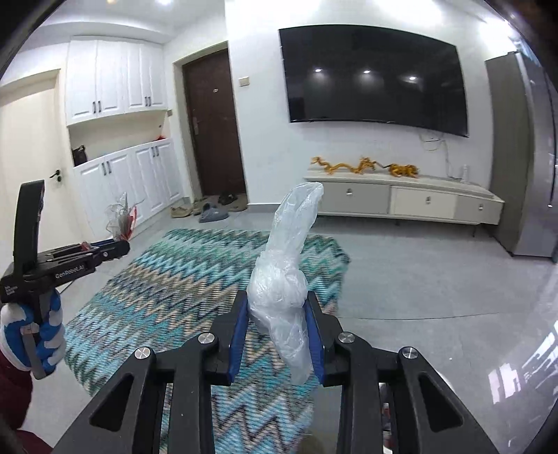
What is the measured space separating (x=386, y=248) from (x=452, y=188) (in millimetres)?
770

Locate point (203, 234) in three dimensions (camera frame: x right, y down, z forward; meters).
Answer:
(-0.234, -0.027, 0.675)

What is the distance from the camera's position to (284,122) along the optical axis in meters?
1.584

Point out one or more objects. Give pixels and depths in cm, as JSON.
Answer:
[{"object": "knotted white plastic bag", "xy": [283, 286], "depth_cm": 11.1}, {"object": "TV", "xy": [373, 73], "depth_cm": 112.2}]

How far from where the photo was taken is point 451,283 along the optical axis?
928mm

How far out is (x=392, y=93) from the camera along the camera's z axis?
3.809ft

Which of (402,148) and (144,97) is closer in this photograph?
(402,148)

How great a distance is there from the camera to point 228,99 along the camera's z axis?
82.96 inches

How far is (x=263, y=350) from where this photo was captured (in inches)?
11.87

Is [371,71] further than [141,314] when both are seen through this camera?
Yes

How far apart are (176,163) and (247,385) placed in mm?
2846

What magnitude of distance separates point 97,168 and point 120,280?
5.554ft

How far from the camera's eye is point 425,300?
34.59 inches

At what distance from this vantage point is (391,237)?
143.5 cm

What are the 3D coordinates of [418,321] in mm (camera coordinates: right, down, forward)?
(663, 360, 785)

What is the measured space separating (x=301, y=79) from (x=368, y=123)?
627 mm

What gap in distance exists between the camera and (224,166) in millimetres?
2570

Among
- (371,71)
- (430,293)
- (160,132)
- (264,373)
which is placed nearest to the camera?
(264,373)
